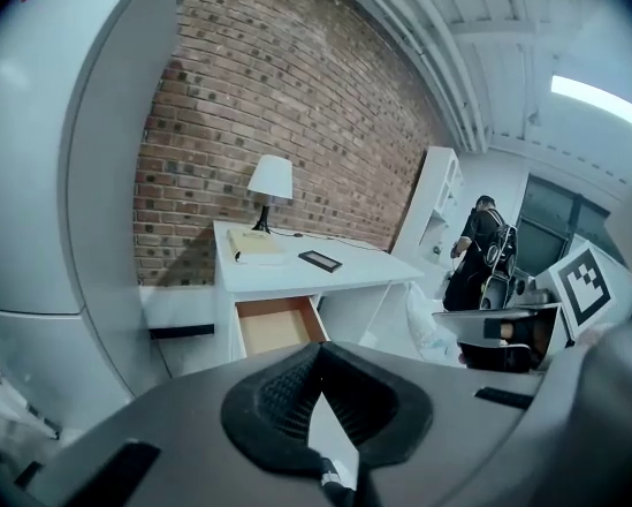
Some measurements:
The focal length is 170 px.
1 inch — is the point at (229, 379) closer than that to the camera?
no
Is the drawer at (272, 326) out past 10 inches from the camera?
yes
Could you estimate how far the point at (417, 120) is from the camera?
51.9 inches
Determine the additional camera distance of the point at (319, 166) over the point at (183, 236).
10.7 inches
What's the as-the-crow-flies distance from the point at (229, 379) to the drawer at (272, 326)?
23.2 inches
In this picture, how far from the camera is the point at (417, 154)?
59.9 inches
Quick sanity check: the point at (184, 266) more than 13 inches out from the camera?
yes
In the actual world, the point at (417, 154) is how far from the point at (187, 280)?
87.5 inches
